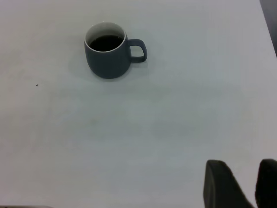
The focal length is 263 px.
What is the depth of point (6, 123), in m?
0.53
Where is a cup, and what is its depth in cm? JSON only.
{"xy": [108, 60], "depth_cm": 51.6}
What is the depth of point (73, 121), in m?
0.53
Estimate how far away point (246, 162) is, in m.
0.48
